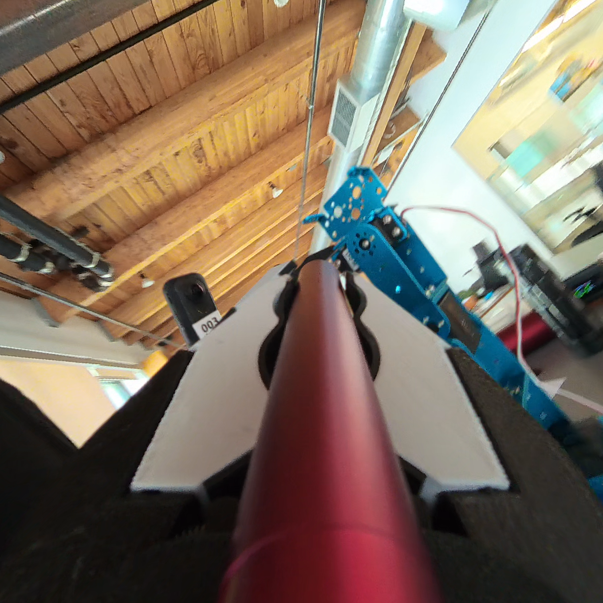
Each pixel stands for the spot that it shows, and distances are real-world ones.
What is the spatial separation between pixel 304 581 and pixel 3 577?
45 millimetres

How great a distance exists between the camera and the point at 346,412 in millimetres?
62

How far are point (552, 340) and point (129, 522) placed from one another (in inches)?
28.49

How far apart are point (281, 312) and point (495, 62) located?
17.366 feet

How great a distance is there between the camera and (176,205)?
3.84m

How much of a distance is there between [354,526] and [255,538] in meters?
0.01

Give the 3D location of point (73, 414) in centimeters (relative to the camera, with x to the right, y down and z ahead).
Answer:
(-184.4, 93.7, 298.8)

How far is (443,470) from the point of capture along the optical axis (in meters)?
0.06

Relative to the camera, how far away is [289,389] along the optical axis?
0.07 m

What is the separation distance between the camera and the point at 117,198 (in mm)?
3200

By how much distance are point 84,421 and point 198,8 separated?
10.282ft

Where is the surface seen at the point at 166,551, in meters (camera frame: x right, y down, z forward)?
(-0.019, 0.036, 0.050)

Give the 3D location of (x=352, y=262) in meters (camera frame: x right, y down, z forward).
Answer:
(0.035, -0.026, 0.246)

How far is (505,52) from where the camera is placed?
12.865 ft

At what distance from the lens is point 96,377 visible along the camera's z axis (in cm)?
375.1

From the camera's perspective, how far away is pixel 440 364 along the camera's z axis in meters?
0.09

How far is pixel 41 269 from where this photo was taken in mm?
2537
